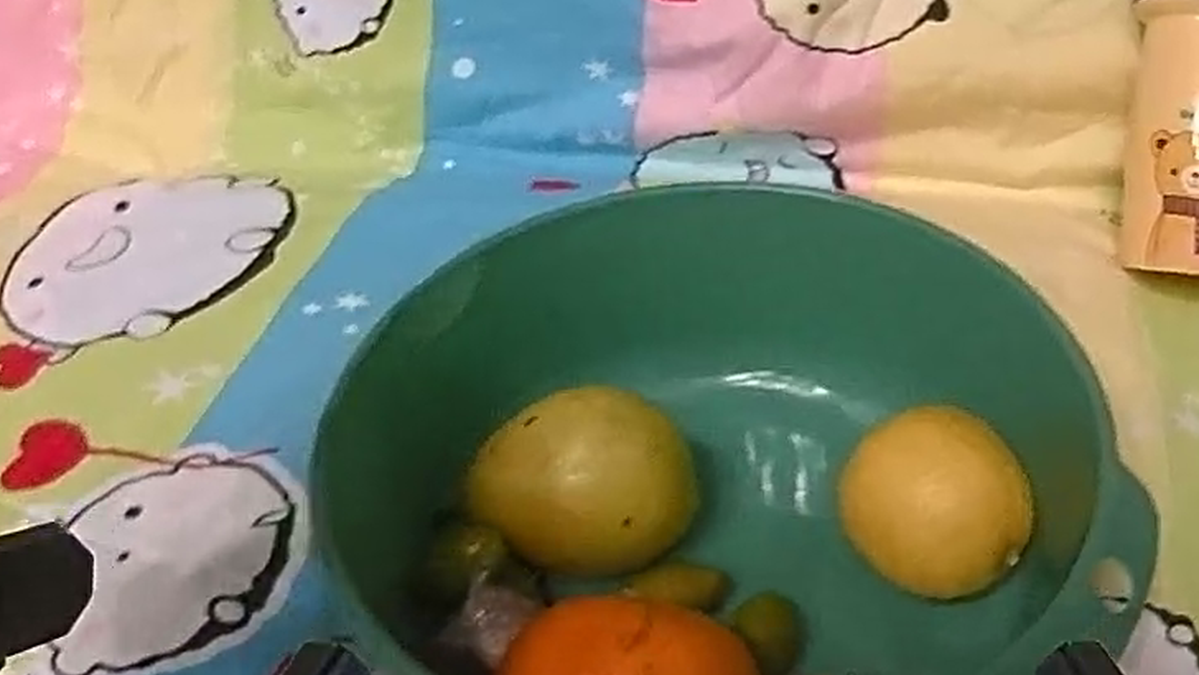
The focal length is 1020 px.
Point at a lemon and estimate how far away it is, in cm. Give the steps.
Location: (937, 502)
Edge pixels: (875, 427), (997, 580)
Size in pixels = √((997 − 875)² + (580 − 427)²) = 196 px
Physical size ≈ 5.6 cm
Depth = focal length × physical size ÷ size in pixels = 1020 × 5.6 ÷ 196 = 29.1 cm
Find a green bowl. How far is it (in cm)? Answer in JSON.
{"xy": [773, 316], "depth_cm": 34.2}
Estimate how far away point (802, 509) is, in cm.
32.1
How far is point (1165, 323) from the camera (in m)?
0.39
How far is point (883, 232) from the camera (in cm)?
31.5
